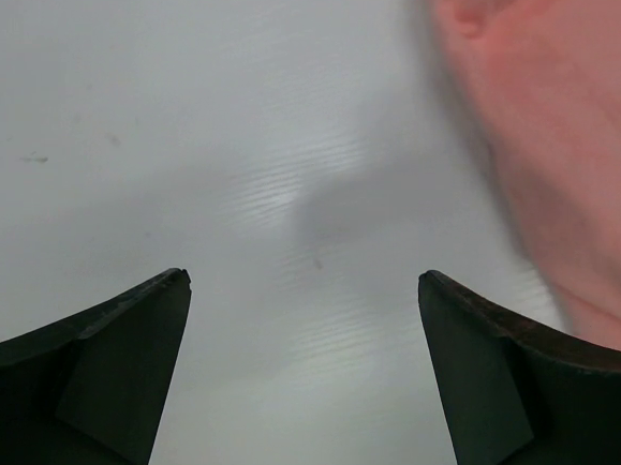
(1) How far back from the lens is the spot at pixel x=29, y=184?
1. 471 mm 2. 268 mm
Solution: 2. 268 mm
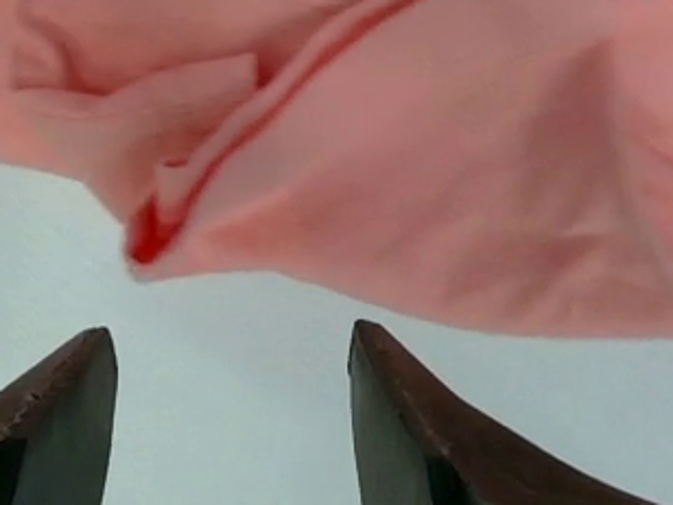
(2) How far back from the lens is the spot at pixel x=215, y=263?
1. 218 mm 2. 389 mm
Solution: 1. 218 mm
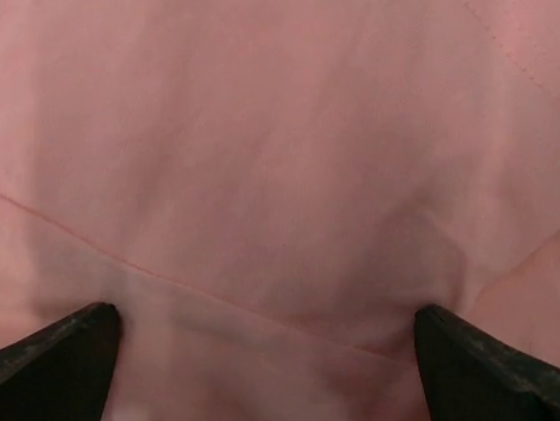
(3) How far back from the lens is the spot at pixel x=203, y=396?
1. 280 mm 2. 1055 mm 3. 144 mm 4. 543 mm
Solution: 3. 144 mm
